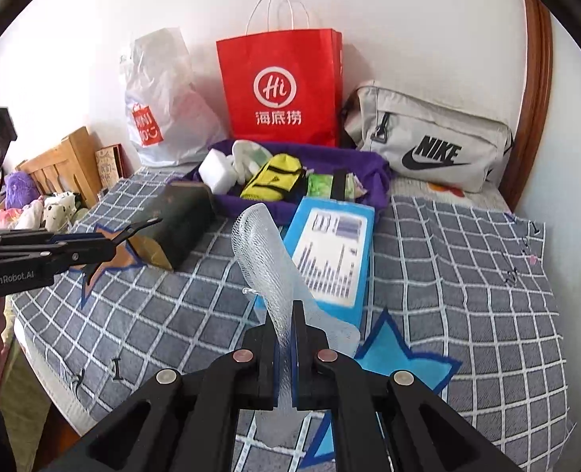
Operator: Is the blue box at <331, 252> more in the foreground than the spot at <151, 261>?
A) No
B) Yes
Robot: B
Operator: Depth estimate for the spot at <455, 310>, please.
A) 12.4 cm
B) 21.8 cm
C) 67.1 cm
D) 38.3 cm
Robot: B
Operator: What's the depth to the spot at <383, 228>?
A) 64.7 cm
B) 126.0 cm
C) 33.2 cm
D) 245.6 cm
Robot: C
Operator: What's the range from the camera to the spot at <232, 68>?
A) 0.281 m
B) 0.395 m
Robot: B
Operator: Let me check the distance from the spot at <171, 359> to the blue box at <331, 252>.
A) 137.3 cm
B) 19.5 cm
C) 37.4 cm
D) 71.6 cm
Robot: B
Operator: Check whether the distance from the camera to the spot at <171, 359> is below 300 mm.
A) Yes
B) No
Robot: A
